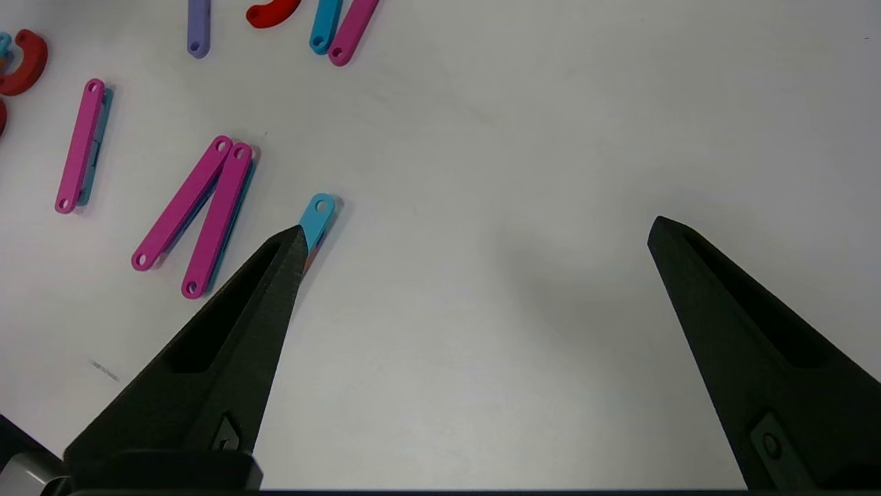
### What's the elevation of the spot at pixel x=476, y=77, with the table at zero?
about 0.0 centimeters

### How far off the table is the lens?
about 30.0 centimeters

